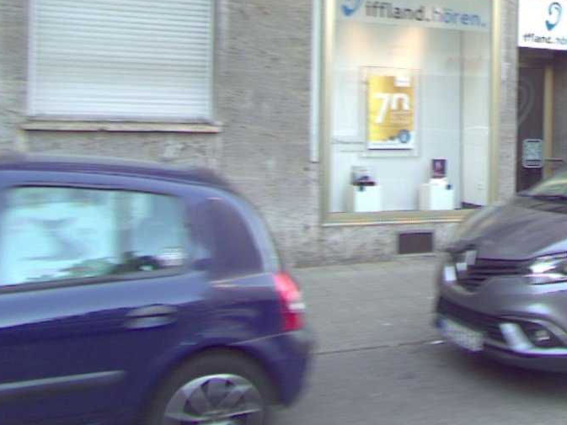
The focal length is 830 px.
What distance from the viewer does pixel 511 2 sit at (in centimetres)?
941

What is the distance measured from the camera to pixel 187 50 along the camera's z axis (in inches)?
341

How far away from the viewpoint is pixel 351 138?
31.7 feet

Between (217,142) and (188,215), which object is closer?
(188,215)

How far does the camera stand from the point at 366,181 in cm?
957

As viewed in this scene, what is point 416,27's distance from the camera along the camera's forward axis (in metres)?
9.98

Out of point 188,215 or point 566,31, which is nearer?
point 188,215

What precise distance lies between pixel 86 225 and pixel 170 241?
1.25 ft

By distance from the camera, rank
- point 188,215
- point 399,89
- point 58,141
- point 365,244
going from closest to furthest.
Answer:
point 188,215 < point 58,141 < point 365,244 < point 399,89

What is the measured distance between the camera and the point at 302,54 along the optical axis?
877cm

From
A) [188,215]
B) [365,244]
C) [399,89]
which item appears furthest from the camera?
[399,89]

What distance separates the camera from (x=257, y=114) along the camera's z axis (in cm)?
869

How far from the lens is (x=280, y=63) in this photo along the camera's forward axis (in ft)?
28.6

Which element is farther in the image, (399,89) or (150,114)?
(399,89)

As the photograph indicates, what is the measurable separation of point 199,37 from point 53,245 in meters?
5.19

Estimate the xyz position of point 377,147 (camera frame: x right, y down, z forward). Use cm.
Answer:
(113, -74, 991)

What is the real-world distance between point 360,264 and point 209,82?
242cm

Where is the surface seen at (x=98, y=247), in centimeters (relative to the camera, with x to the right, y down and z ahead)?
(-78, 13, 387)

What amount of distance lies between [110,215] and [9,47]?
4.62 m

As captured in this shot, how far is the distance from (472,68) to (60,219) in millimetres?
6982

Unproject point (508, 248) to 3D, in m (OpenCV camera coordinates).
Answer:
(1.37, 0.22, 4.97)

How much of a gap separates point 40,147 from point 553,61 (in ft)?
20.5

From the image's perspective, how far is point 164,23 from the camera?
28.2 ft
